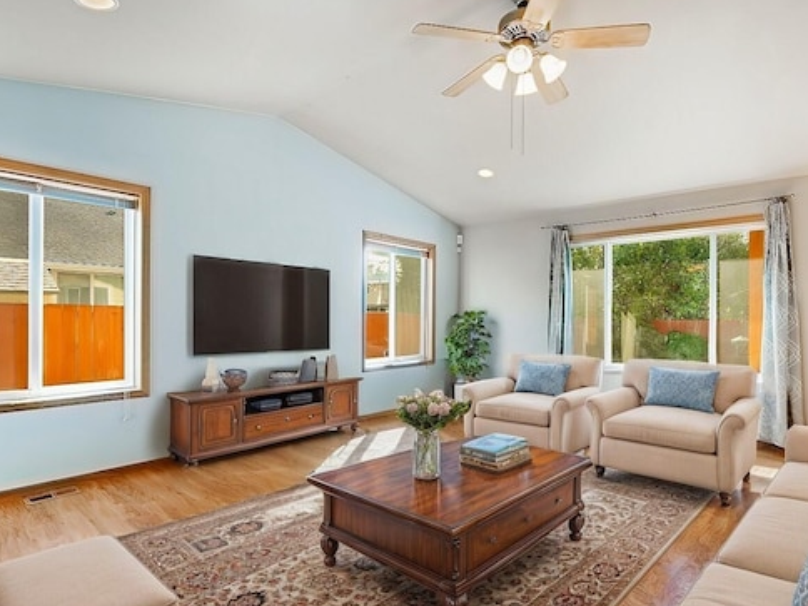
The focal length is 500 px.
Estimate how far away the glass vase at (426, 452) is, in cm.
246.7
